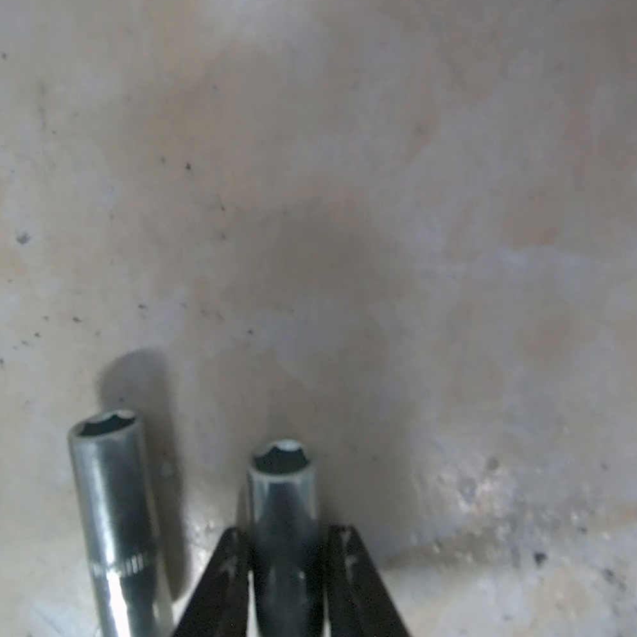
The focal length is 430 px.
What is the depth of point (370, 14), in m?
0.083
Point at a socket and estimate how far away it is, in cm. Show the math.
Location: (284, 496)
Edges: (255, 573), (320, 567)
Span in the image = √((320 − 255)² + (573 − 567)²) = 65 px
Physical span ≈ 1.3 cm
Depth = focal length × physical span ÷ span in the image = 430 × 1.3 ÷ 65 = 8.6 cm
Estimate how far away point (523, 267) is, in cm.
8.7
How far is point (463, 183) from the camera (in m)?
0.086
